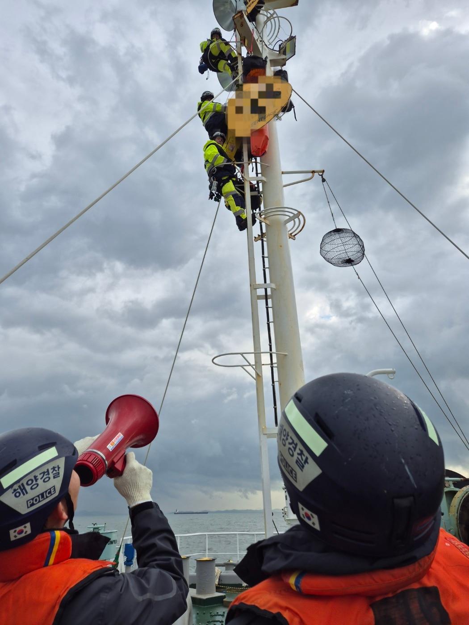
Query: What's the z-distance of the black climbing helmet @ (361, 465) from the camera in centimetres?
Result: 81.4
Query: Depth to the red megaphone @ (118, 438), please. I need it in centimetres.
Result: 124.0
Query: Distance from camera: which is greater, the white glove @ (134, 482) or the point at (410, 489)?
Result: white glove @ (134, 482)
Query: How far off is the point at (311, 481) from whoever took this picture in centimetres?
Result: 83.5
Query: What's the depth to the point at (2, 450) in centimetres?
Result: 98.5
Query: depth of the point at (397, 492)
I need it in centimetres.
Result: 80.8
